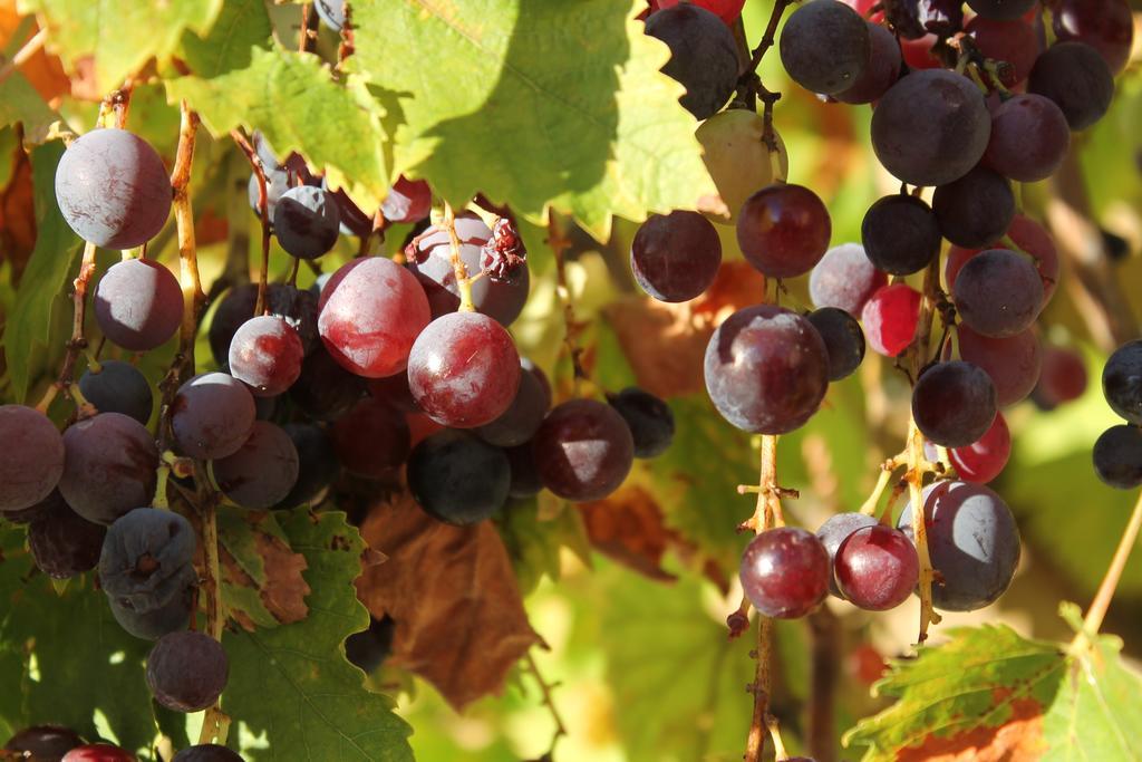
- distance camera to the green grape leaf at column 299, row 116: 8.8 inches
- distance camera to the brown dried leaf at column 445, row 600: 11.1 inches
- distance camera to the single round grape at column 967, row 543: 9.1 inches
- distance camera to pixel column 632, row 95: 8.8 inches
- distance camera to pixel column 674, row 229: 9.3 inches
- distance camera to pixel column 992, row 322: 9.3 inches
